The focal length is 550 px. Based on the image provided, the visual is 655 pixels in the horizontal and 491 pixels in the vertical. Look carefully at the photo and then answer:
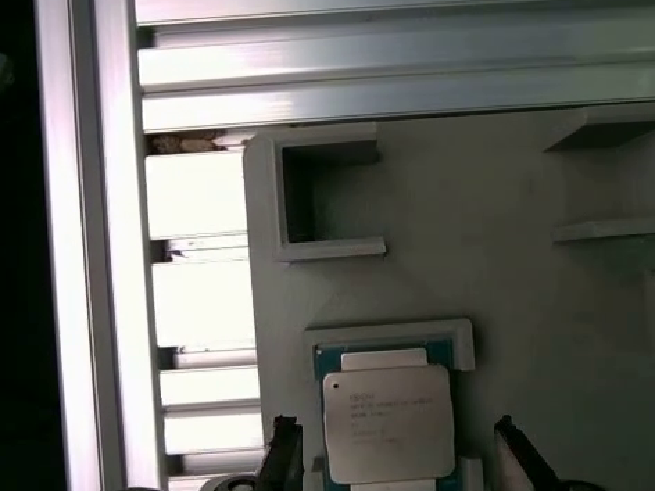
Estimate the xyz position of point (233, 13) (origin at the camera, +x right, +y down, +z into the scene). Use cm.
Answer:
(-3.4, -8.6, 20.7)

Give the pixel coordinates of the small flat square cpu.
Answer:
(389,425)

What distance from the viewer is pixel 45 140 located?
0.21 m

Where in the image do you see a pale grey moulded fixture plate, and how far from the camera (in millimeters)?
[553,330], 190 millimeters

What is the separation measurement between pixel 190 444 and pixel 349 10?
6.74 inches

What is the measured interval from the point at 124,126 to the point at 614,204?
18.1 centimetres

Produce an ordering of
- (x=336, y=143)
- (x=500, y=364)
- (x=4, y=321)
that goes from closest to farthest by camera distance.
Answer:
(x=336, y=143), (x=500, y=364), (x=4, y=321)

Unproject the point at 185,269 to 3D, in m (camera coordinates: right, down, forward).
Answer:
(-0.052, 0.009, 0.207)

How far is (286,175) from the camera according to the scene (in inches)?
6.49

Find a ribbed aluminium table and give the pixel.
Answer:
(483, 10)

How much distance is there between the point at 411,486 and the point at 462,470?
18mm

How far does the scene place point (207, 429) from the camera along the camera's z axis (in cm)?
20.6

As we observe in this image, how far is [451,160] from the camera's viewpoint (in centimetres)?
19.4

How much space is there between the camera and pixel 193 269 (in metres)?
0.21

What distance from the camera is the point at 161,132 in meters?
0.21

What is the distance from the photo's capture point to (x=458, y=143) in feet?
0.64

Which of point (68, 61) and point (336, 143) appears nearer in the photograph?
point (336, 143)

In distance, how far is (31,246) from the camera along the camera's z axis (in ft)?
3.50

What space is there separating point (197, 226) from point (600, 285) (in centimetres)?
14.8

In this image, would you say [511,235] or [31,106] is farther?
[31,106]
